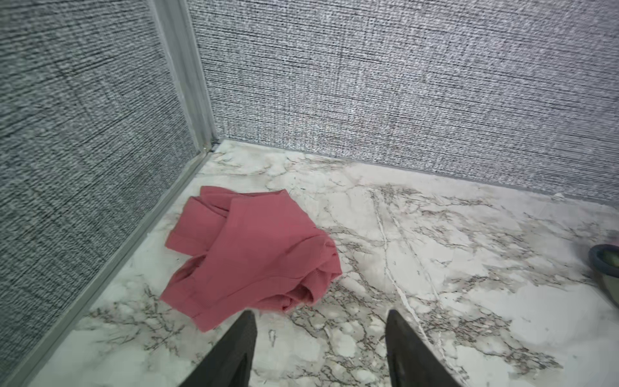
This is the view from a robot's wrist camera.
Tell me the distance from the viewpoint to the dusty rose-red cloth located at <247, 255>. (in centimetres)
26.9
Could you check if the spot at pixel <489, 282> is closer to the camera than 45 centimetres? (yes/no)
Yes.
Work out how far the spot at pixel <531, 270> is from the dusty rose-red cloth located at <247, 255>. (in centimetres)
42.8
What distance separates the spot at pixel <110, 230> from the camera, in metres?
0.330
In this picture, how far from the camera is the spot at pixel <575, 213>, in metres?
0.443
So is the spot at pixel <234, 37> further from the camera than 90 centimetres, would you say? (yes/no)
No.
